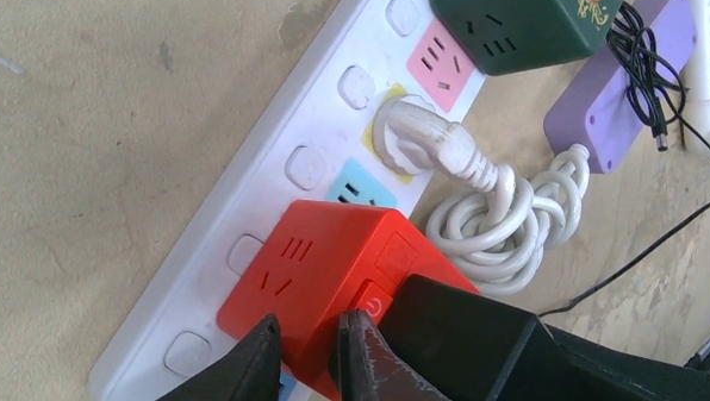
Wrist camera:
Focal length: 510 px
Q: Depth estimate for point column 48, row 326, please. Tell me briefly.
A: From the viewpoint of this photo, point column 48, row 326 is 179mm away.
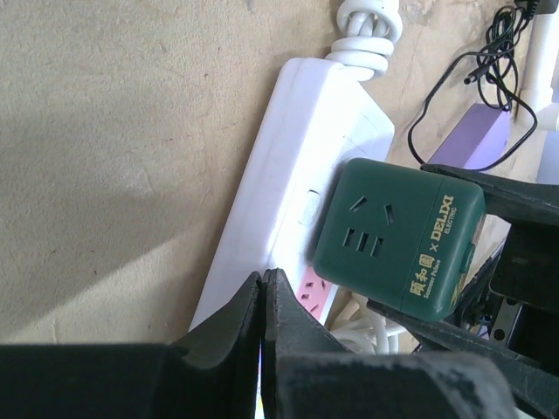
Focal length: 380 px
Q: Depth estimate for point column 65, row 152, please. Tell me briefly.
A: From the viewpoint of this photo, point column 65, row 152 is 125mm away.
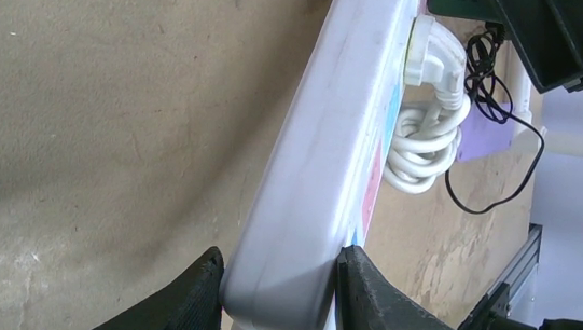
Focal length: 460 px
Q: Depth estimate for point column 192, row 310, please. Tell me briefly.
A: From the viewpoint of this photo, point column 192, row 310 is 104mm away.
